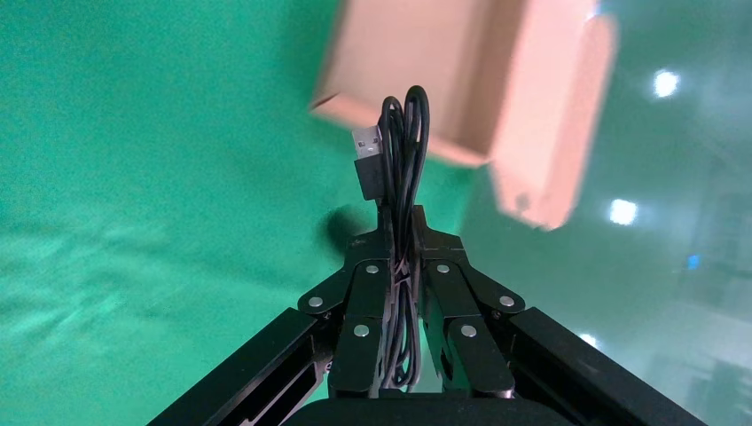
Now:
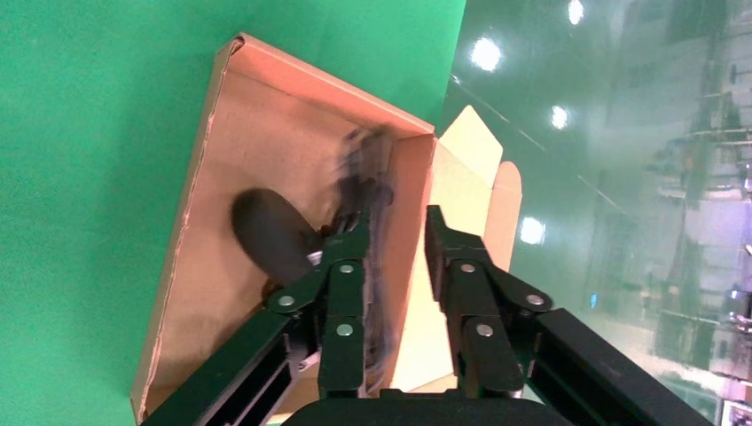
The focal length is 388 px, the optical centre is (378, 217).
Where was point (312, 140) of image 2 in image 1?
out of view
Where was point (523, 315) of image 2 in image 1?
on the gripper
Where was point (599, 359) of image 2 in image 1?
on the gripper
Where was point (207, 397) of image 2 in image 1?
on the gripper
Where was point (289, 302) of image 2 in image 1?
on the gripper
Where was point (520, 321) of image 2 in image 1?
on the gripper
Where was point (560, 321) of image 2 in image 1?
on the gripper
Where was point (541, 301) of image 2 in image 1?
on the gripper
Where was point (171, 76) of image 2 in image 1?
out of view
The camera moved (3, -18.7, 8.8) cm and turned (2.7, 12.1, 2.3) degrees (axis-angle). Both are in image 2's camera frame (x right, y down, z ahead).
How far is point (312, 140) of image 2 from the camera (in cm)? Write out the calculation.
Same point in image 1: out of view, so can't triangulate
Estimated depth ≈ 31.4 cm
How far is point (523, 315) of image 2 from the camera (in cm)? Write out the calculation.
Same point in image 1: it moves with the camera, so can't triangulate
Estimated depth ≈ 9.4 cm
